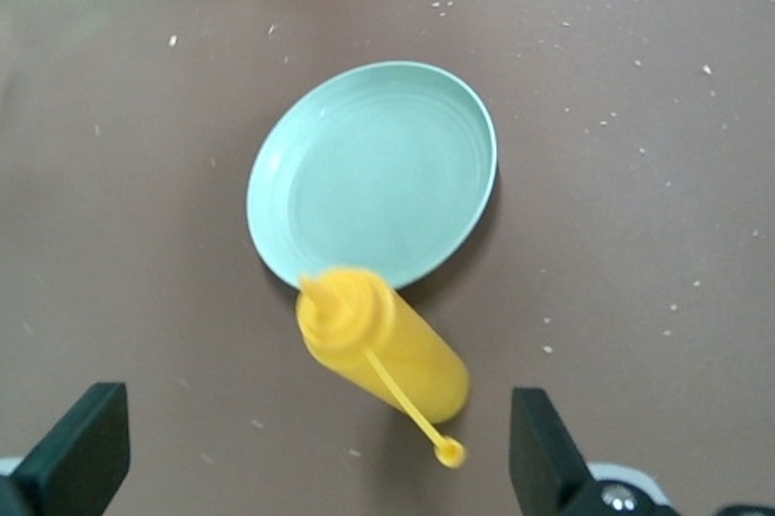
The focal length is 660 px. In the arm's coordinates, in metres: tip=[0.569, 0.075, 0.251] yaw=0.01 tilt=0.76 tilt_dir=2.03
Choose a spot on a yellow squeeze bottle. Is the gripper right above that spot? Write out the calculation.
Yellow squeeze bottle: pixel (362, 331)
Going straight down, the gripper lands at: (459, 460)
Offset right in the image ≈ -0.034 m
Offset up in the image ≈ 0.053 m
Image right, in the arm's axes = (cos(yaw), sin(yaw)) = (cos(0.01), sin(0.01)) = (1.000, 0.010)
Image up, in the arm's axes = (-sin(yaw), cos(yaw)) = (-0.010, 1.000)
Move = offset right · image right + offset up · image up = -0.034 · (1.000, 0.010) + 0.053 · (-0.010, 1.000) = (-0.035, 0.053) m
New position = tip + move = (0.569, 0.075) + (-0.035, 0.053) = (0.534, 0.128) m
Distance to move = √((-0.035)² + 0.053²) = 0.064 m
Lined up (within 0.02 m)? 0.064 ≥ 0.02, so no
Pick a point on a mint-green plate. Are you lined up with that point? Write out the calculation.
Mint-green plate: pixel (373, 174)
Going straight down, the gripper lands at: (459, 460)
Offset right in the image ≈ -0.084 m
Offset up in the image ≈ 0.225 m
Image right, in the arm's axes = (cos(yaw), sin(yaw)) = (cos(0.01), sin(0.01)) = (1.000, 0.010)
Image up, in the arm's axes = (-sin(yaw), cos(yaw)) = (-0.010, 1.000)
Move = offset right · image right + offset up · image up = -0.084 · (1.000, 0.010) + 0.225 · (-0.010, 1.000) = (-0.086, 0.224) m
New position = tip + move = (0.569, 0.075) + (-0.086, 0.224) = (0.483, 0.299) m
Distance to move = √((-0.086)² + 0.224²) = 0.240 m
Lined up (within 0.02 m)? 0.240 ≥ 0.02, so no
